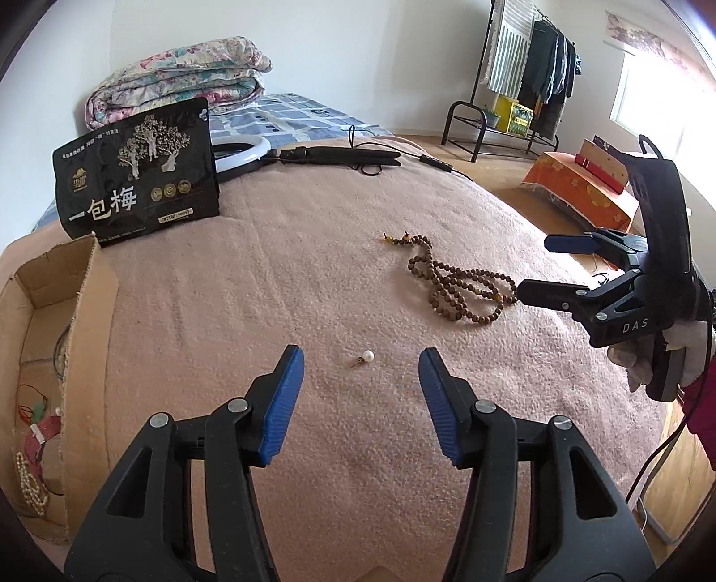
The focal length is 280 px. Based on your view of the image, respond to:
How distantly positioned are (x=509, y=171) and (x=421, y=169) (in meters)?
1.637

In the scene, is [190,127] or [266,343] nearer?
[266,343]

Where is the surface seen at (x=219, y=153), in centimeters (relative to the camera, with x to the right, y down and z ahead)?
(-28.9, -26.9, 47.8)

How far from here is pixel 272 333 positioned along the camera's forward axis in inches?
7.95

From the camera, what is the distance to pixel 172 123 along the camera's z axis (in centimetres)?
22.3

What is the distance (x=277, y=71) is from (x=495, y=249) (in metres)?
1.531

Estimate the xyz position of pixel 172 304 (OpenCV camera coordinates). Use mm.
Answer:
(-166, 20, 205)

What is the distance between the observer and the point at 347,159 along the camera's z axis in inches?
17.42

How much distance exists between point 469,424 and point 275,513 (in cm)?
13.1

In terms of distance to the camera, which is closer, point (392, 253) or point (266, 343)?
point (266, 343)

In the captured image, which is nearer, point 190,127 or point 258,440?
point 258,440

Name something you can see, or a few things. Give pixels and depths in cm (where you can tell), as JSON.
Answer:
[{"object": "small white pearl earring", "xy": [368, 356], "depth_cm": 19.5}, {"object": "necklace", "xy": [457, 286]}, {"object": "black snack bag", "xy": [139, 174], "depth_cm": 23.0}, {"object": "cardboard box", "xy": [90, 313]}]

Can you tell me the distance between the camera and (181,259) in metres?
0.246

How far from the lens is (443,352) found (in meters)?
0.209

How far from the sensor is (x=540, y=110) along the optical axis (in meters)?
1.654

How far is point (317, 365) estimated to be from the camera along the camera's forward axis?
0.189 metres

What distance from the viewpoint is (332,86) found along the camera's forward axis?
1367 millimetres

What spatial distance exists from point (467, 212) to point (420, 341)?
0.814ft
